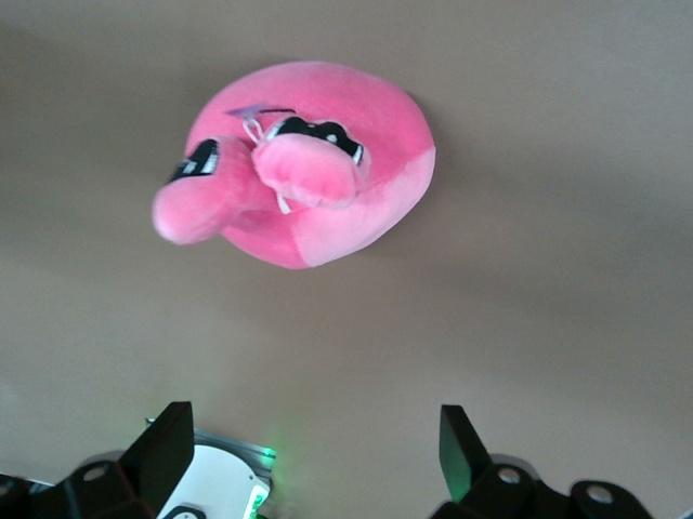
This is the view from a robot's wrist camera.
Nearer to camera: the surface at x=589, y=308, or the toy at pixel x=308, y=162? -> toy at pixel x=308, y=162
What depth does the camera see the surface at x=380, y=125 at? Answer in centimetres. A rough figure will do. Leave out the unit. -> 26
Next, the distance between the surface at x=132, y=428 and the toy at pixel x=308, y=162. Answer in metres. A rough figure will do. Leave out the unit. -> 0.62
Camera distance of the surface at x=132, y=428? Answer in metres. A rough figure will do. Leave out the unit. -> 0.63
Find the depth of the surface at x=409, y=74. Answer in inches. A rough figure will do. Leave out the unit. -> 13
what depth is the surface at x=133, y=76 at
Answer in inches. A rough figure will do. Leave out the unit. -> 14
